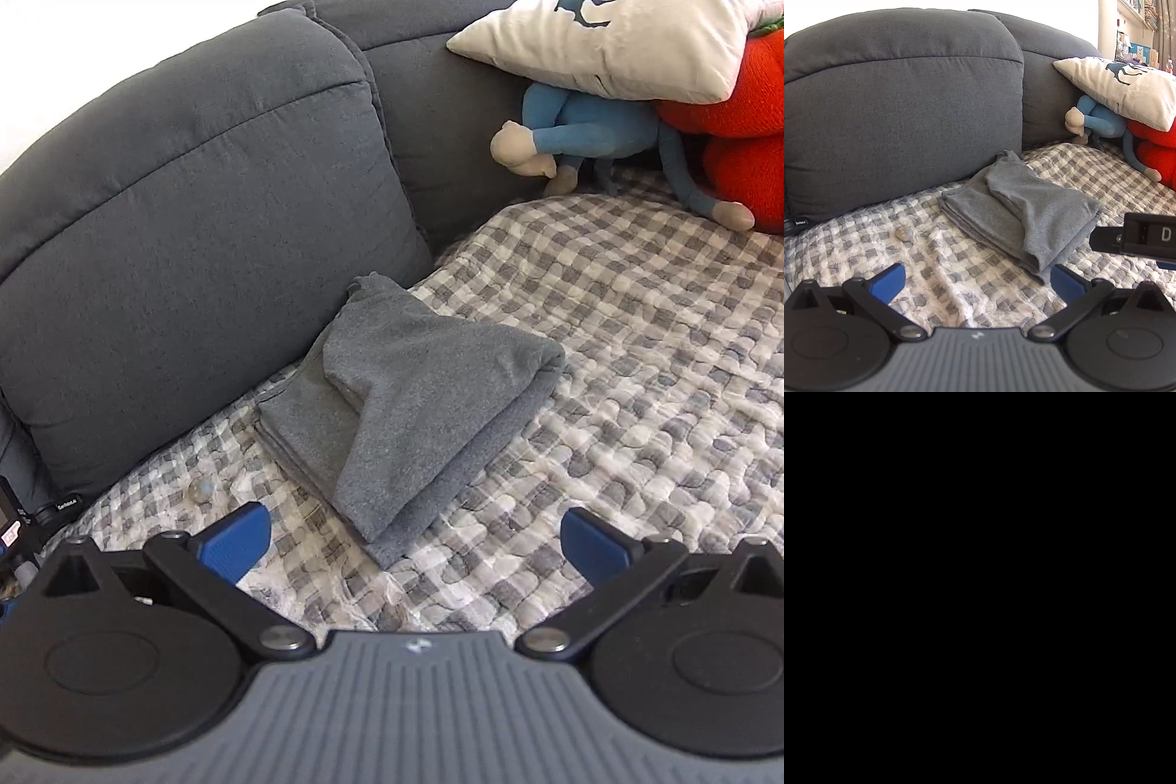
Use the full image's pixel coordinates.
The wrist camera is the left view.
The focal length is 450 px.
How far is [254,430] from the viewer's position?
1.337 ft

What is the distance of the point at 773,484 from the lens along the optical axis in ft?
0.59

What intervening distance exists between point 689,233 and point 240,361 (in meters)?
0.47

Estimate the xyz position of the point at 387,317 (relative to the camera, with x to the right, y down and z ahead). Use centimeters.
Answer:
(-0.4, -6.9, 41.0)

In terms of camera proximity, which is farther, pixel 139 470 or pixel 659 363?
pixel 139 470

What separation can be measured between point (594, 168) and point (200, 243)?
0.51 metres

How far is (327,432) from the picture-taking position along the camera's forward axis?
35.9 cm

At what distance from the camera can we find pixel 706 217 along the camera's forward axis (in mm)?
357

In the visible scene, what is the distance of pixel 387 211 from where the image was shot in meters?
0.46

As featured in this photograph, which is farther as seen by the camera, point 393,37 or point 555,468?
point 393,37

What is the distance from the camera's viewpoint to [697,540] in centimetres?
18.6

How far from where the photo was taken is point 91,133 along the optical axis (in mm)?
357

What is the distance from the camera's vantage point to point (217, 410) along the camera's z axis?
1.517 feet

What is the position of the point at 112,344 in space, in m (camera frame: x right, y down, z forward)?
(-0.280, -0.047, 0.383)

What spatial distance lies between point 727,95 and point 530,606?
0.43 m

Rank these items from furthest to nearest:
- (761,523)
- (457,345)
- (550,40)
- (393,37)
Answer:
(393,37), (550,40), (457,345), (761,523)

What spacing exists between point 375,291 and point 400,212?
0.12 m

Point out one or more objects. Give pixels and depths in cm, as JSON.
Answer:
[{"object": "quilt", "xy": [683, 393], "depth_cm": 25.5}]
